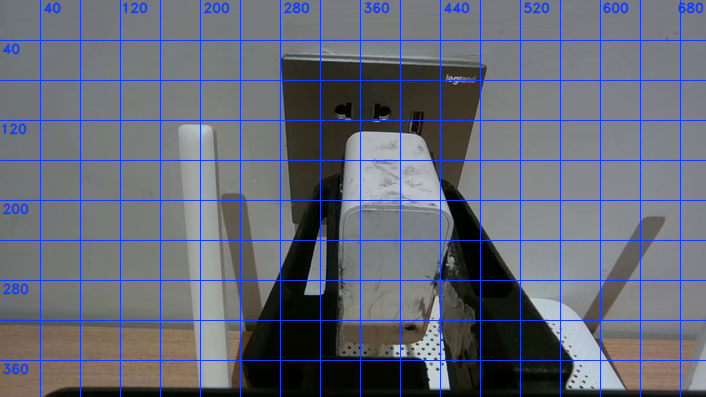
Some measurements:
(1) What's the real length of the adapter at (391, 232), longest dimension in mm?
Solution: 71 mm.
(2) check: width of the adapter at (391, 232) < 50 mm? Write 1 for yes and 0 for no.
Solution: 1
